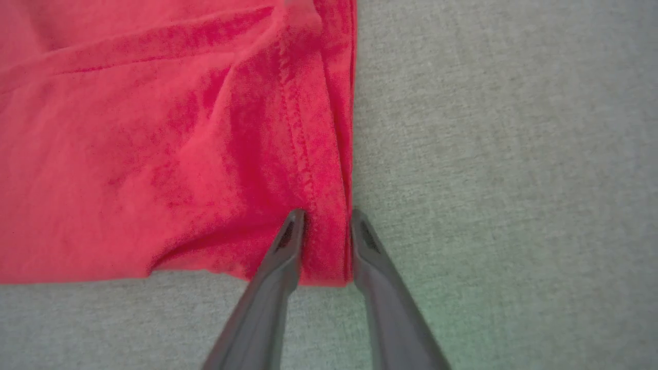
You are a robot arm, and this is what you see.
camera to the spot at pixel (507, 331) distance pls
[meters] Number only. 0.092
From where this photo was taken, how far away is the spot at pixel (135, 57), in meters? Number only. 0.103
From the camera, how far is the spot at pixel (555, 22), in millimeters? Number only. 107
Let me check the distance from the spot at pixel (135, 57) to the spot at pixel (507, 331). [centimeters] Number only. 18.3
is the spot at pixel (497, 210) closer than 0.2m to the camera yes
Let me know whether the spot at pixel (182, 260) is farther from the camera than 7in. no
